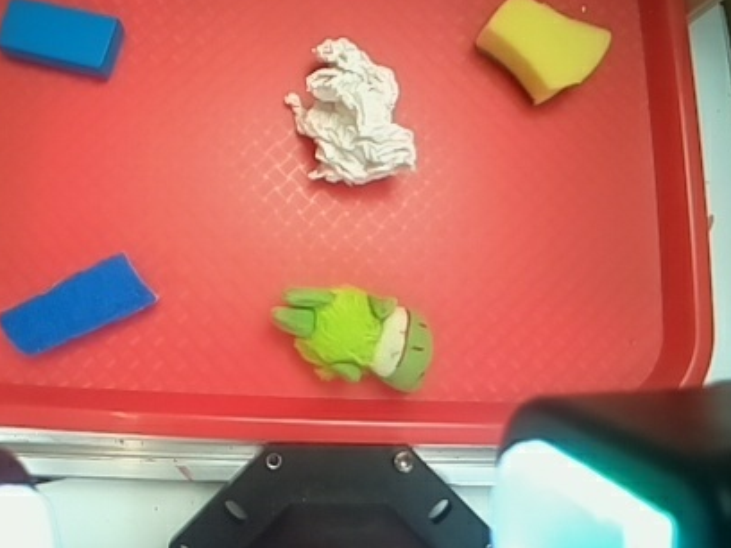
- narrower than 2cm, the blue block?
- No.
- narrower than 2.4cm, the green plush toy?
- No.
- narrower than 1cm, the blue sponge?
- No.
- Report the longest visible dimension of the green plush toy. Report lengths in cm.
- ~7.2cm.
- Estimate the true distance between the blue sponge at column 77, row 305 and the crumpled white rag at column 355, row 111. Report lengths in cm.
- ~15.8cm.
